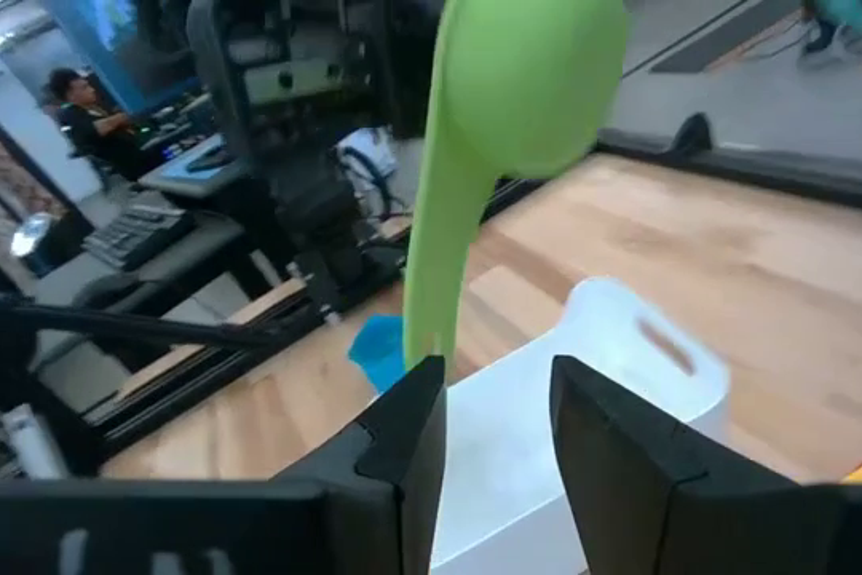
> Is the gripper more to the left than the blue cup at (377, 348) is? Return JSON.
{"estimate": false}
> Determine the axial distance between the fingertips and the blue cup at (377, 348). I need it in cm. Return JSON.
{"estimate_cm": 35.6}
